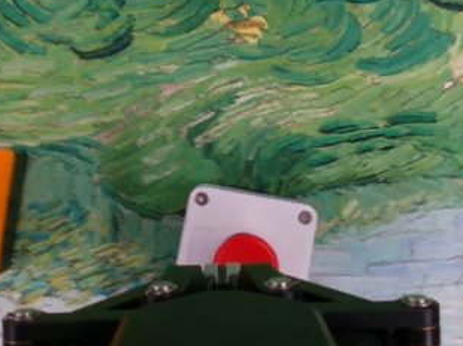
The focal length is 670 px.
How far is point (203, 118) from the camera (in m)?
0.443
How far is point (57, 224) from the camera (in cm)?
43.9
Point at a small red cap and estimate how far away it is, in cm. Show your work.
Pixel: (244, 249)
Edge pixels: (219, 247), (274, 251)
Apparent size = √((274 - 219)² + (251 - 247)²) = 55 px
True size ≈ 2.9 cm
Distance from the camera = focal length · true size / apparent size = 670 · 2.9 / 55 = 35.3 cm
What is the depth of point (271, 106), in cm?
44.3
